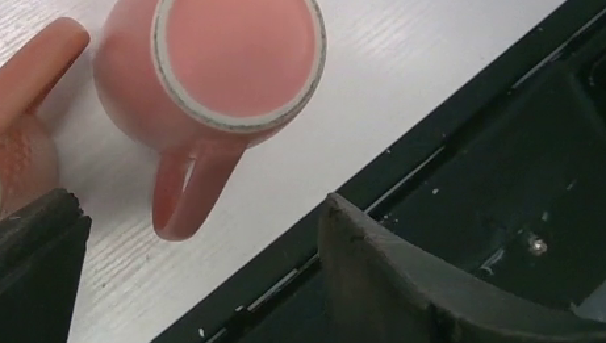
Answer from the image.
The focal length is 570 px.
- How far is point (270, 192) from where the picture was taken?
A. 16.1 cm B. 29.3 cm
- B
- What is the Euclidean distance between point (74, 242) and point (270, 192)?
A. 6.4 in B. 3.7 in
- A
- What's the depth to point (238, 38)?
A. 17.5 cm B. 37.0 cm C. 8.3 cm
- A
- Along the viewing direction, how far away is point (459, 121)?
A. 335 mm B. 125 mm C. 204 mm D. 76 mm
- A
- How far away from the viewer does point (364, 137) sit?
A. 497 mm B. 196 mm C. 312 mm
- C
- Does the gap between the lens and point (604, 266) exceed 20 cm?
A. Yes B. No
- A
